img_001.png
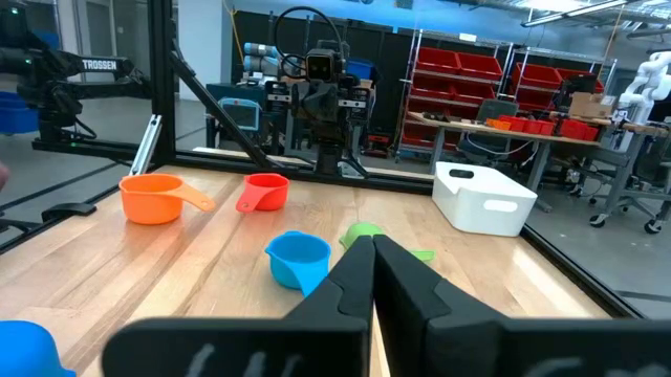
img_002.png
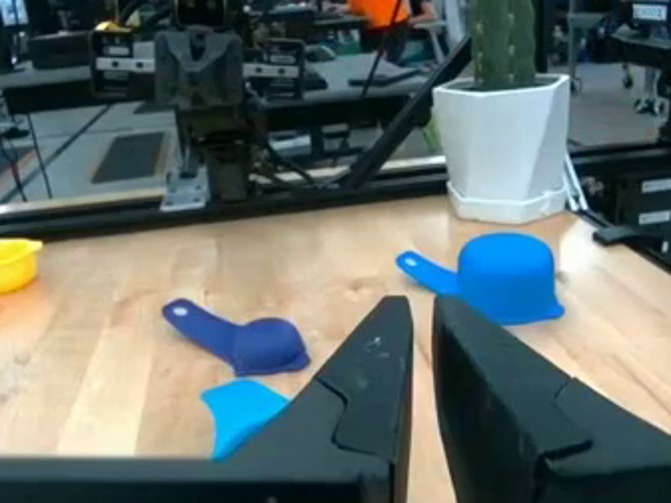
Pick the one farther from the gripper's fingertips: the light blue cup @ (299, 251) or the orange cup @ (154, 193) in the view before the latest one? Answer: orange cup
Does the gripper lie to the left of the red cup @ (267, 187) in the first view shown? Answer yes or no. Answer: No.
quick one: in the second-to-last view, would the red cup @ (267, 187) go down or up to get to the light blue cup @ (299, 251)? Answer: down
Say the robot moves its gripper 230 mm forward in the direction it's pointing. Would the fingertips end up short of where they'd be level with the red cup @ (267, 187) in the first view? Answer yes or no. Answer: Yes.
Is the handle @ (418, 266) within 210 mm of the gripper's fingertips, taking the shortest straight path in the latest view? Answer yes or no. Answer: No.
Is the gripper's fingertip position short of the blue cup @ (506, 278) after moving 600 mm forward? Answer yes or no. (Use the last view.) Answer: No.
